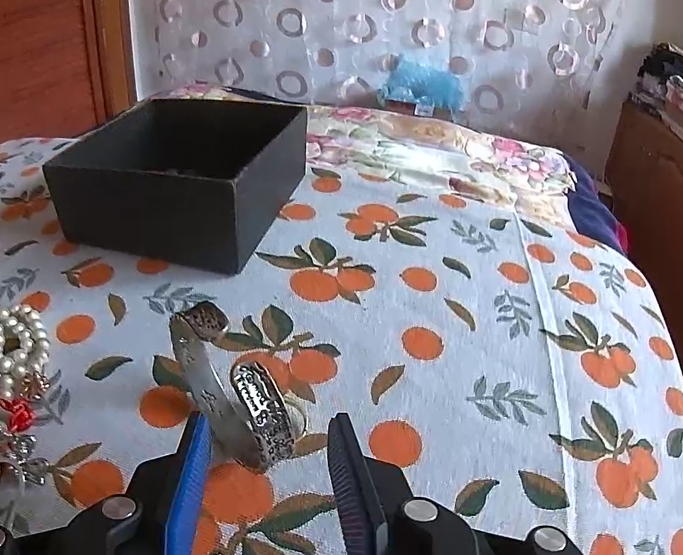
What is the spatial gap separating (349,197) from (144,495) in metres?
0.26

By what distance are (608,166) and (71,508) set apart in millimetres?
2340

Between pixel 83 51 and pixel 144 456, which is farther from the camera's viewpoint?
pixel 83 51

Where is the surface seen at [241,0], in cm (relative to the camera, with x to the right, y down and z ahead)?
(-41.6, -136.1, 177.2)

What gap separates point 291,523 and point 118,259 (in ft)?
0.59

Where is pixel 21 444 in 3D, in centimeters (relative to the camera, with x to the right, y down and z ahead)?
(-12.3, 6.4, 12.7)

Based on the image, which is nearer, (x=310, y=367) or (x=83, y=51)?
(x=310, y=367)

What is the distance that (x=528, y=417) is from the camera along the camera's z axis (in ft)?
0.58

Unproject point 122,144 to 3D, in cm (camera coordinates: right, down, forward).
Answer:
(-15.3, -10.0, 27.5)

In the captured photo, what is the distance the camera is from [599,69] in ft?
5.27

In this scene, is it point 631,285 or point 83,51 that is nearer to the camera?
point 631,285

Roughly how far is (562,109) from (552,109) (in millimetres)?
55

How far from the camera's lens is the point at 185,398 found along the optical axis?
165 millimetres

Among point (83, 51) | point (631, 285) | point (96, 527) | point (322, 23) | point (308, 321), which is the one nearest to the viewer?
point (96, 527)

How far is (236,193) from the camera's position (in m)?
0.20

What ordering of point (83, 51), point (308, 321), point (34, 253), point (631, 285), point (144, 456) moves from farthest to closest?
point (83, 51) → point (631, 285) → point (34, 253) → point (308, 321) → point (144, 456)

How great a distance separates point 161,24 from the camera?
187.3cm

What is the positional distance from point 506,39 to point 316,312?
2.00 metres

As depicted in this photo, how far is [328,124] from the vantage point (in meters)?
1.27

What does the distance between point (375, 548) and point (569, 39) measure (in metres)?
2.16

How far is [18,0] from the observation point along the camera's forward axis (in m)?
0.73

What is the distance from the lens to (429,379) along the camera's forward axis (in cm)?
18.8

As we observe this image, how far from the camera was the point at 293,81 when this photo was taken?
199.9cm
